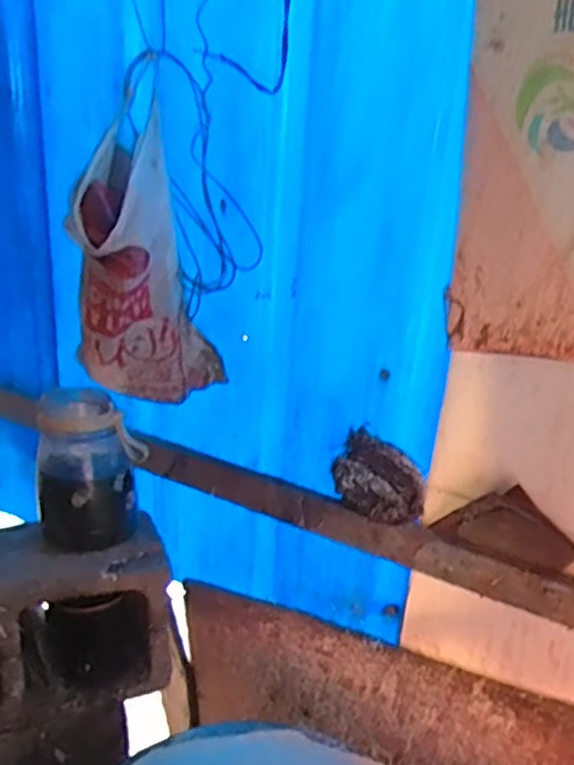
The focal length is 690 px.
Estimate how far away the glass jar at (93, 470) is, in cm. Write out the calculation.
Endpoints: (78, 389), (91, 552)
Real size ≈ 20.4 cm
Size in the image = √((91 - 78)² + (552 - 389)²) = 164 px
Depth = focal length · real size / size in the image = 690 · 20.4 / 164 = 85.8 cm
